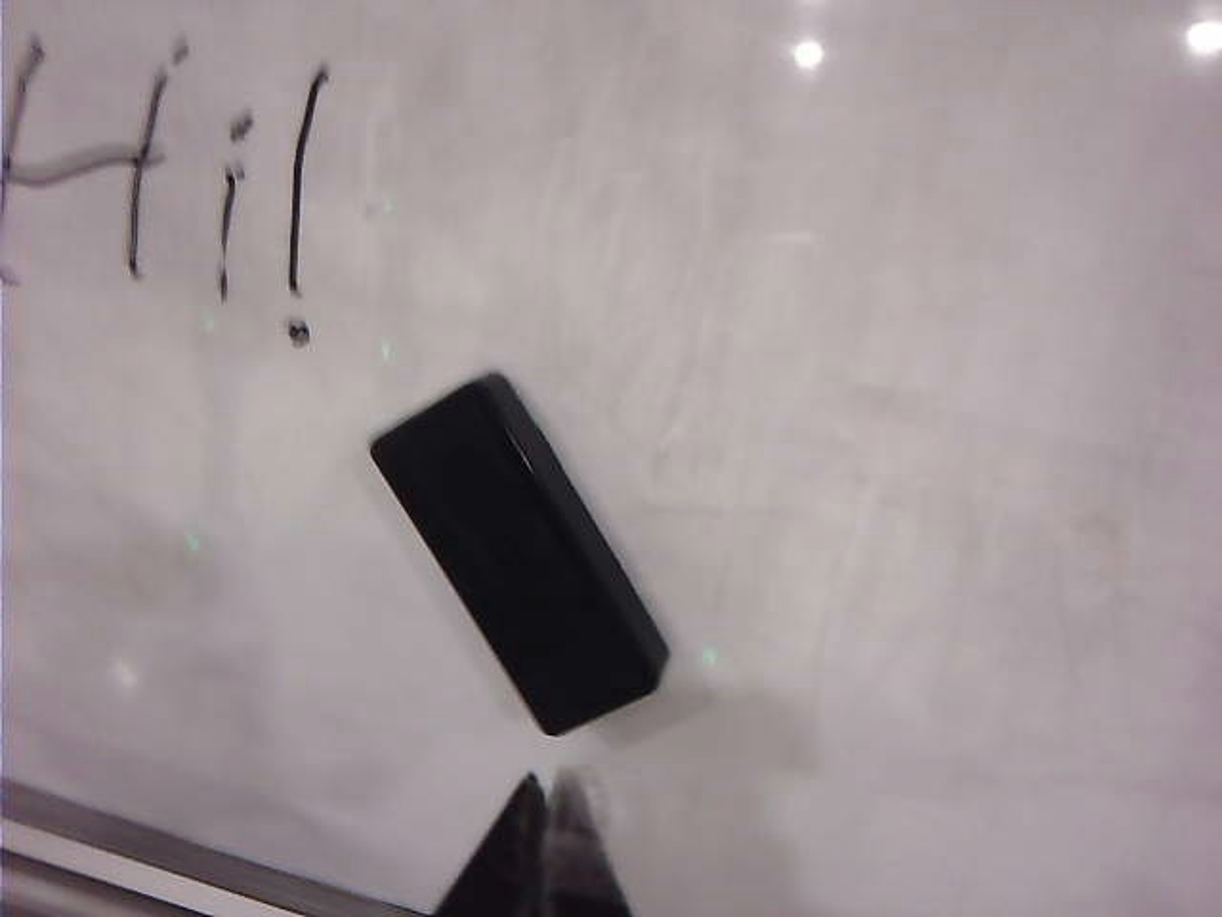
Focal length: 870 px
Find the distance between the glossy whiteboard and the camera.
About 28.0 cm
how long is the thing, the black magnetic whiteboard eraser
About 12.2 cm
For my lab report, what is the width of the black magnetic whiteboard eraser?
About 5.3 cm
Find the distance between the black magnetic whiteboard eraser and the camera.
About 29.5 cm
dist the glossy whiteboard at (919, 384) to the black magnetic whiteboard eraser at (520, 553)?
About 14.2 cm
